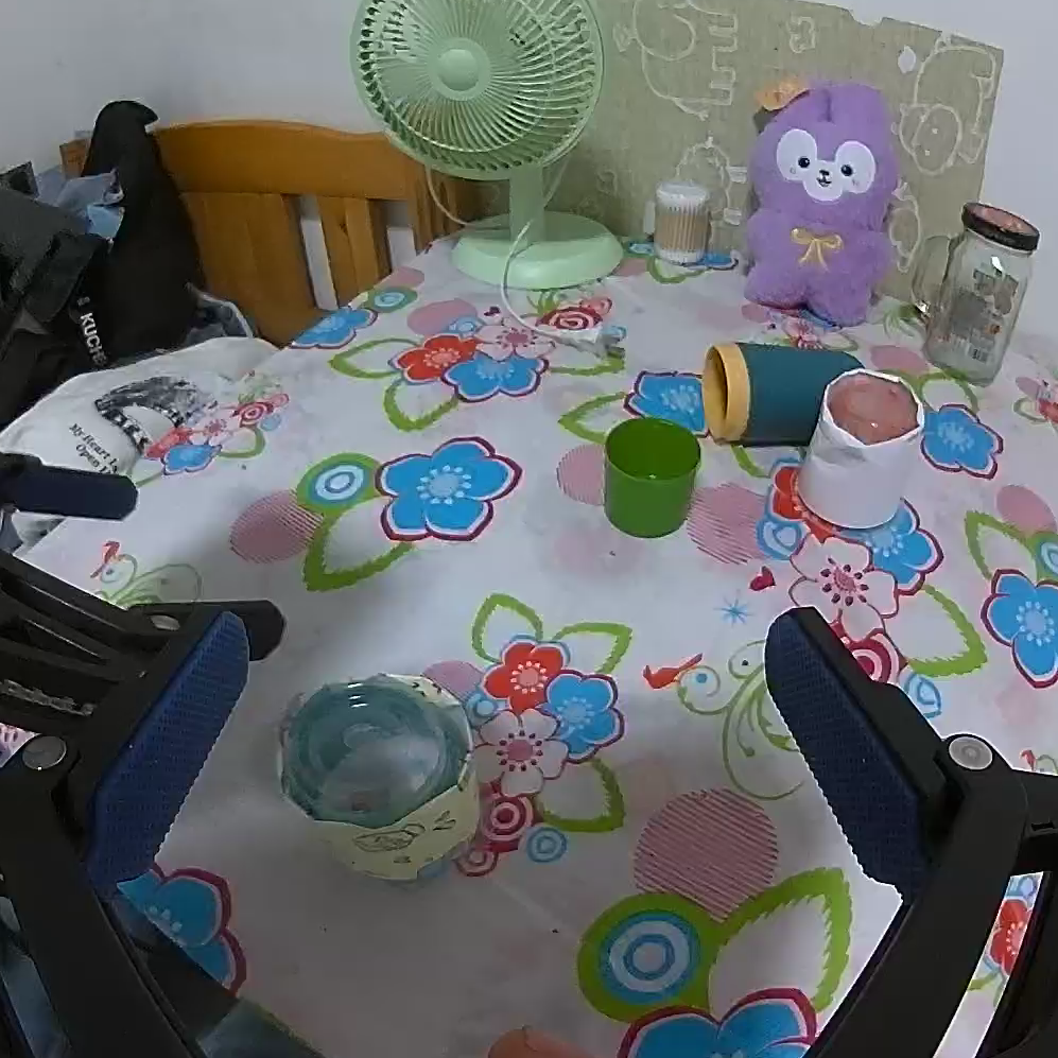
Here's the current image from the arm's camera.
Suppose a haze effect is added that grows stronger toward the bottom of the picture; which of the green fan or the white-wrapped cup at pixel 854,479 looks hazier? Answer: the white-wrapped cup
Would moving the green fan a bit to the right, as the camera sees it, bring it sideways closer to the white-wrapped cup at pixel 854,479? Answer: yes
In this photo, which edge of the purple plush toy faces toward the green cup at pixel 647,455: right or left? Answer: left
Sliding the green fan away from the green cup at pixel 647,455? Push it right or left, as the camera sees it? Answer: left
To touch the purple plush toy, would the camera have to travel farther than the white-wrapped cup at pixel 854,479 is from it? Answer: yes
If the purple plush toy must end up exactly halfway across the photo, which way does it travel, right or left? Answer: left
